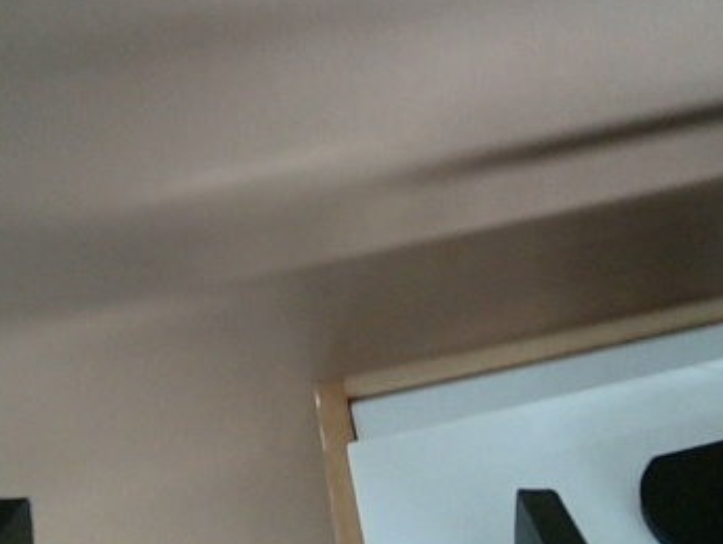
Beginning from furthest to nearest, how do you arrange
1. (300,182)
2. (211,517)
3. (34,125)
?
(211,517) > (300,182) > (34,125)

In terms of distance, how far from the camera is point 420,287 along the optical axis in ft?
1.021

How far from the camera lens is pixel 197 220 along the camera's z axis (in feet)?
0.918

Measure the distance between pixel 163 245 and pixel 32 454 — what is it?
0.109 metres

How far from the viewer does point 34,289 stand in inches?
11.19

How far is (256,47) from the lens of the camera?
0.251 meters

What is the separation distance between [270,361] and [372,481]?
0.199ft

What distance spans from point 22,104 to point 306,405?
16.0 cm

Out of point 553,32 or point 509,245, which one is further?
point 509,245

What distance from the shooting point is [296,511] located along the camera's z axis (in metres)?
0.364

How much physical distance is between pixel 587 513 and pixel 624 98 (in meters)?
0.138

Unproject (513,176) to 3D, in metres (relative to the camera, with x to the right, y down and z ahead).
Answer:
(0.054, -0.034, 0.291)

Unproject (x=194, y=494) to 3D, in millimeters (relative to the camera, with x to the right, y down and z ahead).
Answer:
(-70, 93, 349)

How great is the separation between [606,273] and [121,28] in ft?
0.660

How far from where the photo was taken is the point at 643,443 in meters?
0.290

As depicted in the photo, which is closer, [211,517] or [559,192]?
[559,192]

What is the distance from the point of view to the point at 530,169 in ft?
0.955

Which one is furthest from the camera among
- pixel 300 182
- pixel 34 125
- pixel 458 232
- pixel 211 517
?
pixel 211 517

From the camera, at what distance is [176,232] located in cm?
28.1

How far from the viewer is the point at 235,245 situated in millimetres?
288

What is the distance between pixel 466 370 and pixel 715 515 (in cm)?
10.6

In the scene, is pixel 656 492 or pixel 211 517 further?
pixel 211 517

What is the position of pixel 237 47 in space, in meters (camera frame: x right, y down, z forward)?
(-0.039, -0.070, 0.250)
